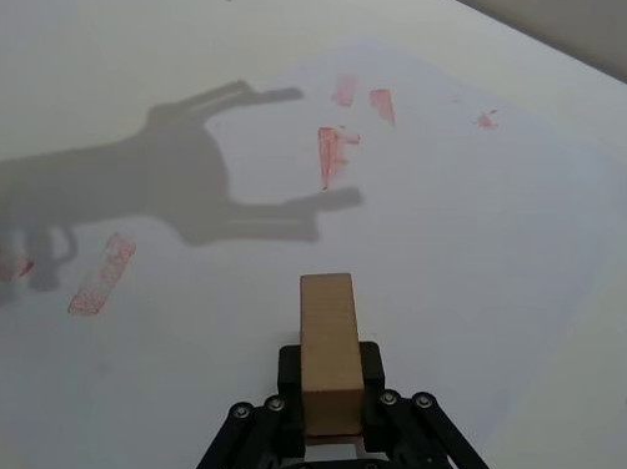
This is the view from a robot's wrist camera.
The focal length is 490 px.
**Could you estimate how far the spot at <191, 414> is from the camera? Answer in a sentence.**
The spot at <191, 414> has a depth from the camera of 7.1 inches.

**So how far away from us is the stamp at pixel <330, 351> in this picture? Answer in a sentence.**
The photo places the stamp at pixel <330, 351> at a depth of 6.2 inches.

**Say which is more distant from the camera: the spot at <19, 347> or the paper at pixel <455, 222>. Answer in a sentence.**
In terms of distance to the camera, between the spot at <19, 347> and the paper at pixel <455, 222> the larger belongs to the paper at pixel <455, 222>.

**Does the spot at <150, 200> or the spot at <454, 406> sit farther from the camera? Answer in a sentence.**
Of the spot at <150, 200> and the spot at <454, 406>, the more distant from the viewpoint is the spot at <150, 200>.

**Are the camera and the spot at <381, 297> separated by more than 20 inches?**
nope

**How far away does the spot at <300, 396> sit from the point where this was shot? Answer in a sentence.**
Looking through the camera, the spot at <300, 396> is about 6.0 inches away.

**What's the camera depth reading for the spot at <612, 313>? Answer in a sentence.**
Relative to the camera, the spot at <612, 313> sits at a depth of 8.6 inches.

